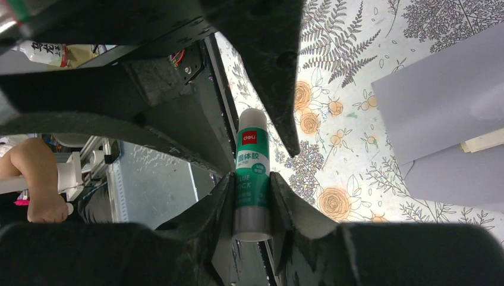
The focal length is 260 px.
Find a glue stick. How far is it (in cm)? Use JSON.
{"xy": [251, 223], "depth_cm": 11.8}
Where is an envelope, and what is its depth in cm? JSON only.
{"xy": [440, 98], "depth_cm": 24.2}
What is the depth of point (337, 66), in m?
0.313
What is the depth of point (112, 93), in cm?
9.5
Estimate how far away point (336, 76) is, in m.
0.313
